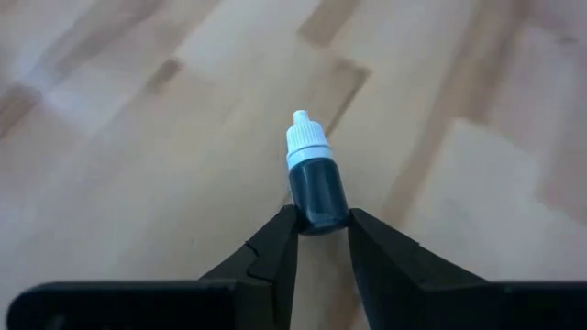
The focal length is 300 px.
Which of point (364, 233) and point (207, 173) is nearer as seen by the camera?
point (364, 233)

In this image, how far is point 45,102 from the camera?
0.13m

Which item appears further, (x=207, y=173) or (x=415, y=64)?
(x=415, y=64)

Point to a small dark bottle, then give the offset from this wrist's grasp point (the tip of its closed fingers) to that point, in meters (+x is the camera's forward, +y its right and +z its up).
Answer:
(317, 183), offset (-0.010, -0.003, 0.014)

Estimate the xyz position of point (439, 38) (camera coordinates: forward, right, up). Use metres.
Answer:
(0.152, 0.074, 0.066)

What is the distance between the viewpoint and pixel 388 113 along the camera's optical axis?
0.14 meters

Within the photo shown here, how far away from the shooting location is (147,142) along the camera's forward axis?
0.13 metres

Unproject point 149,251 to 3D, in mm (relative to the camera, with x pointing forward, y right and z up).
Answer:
(112, -56, -32)

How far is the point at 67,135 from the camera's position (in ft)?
0.42

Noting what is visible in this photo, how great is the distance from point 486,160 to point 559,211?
0.112 feet

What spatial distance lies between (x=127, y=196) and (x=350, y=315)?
9.8 cm

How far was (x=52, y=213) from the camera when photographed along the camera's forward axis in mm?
117

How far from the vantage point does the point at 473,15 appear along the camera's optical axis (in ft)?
0.52

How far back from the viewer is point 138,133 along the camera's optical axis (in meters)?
0.13

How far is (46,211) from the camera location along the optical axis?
117 mm

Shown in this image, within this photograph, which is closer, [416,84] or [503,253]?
[503,253]

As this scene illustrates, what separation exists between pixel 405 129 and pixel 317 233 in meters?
0.07

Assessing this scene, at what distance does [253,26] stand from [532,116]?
0.465 feet
